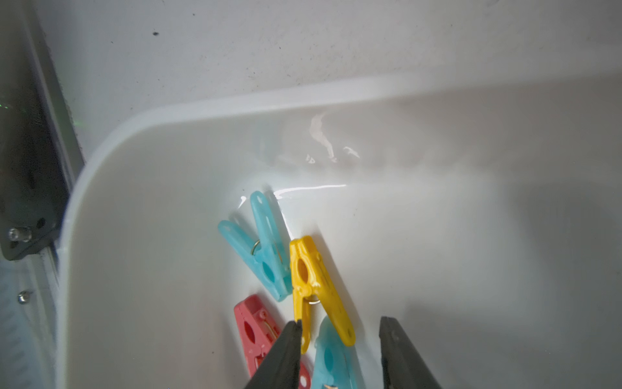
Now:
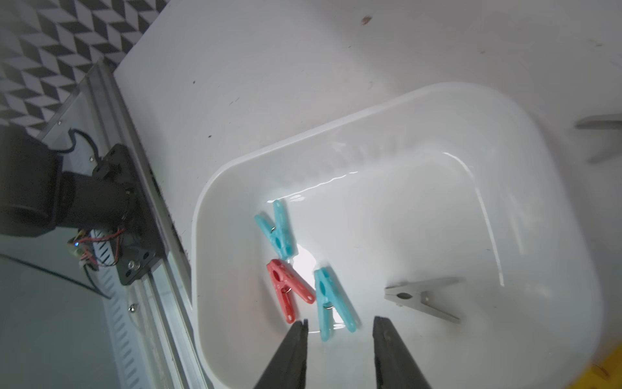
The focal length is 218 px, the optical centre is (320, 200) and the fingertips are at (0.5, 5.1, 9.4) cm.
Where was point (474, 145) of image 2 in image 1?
out of view
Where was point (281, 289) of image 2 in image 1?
[254, 356]
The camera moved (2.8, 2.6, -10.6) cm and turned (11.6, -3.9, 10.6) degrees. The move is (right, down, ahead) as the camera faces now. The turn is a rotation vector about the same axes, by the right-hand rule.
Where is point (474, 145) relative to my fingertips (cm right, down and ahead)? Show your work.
In image 1: out of view, so can't triangulate
Depth ≈ 16.5 cm
Right of the camera ≈ 11.6 cm
Down from the camera ≈ -3.9 cm
From the fingertips = (right, down, depth) − fingertips = (11.6, -3.9, 16.5) − (0.5, 5.1, 9.4) = (11.1, -9.0, 7.1) cm
If I closed now, would that point be between the fingertips? no
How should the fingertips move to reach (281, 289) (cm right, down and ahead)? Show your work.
In image 1: (254, 356)
Lens distortion: small
With the camera's turn undone = (254, 356) rotated by (-11.6, 3.9, -10.6) degrees = (298, 443)
Shift in y = 443 − 289 = 154 px
Pixels from centre = 443 − 200 = 243 px
Depth = (focal length × move down − pixels from centre × move ahead) / shift = (218 × 2.6 − 243 × (-10.6)) / 154 = (566.8 − (-2575.8)) / 154 = 3142.6 / 154 = 20.4 cm
Right of the camera ≈ -3.7 cm
Down from the camera ≈ 7.8 cm
From the fingertips = (right, down, depth) − fingertips = (-3.7, 7.8, 20.4) − (0.5, 5.1, 9.4) = (-4.2, 2.7, 11.0) cm
If I closed now, would that point be between the fingertips? no
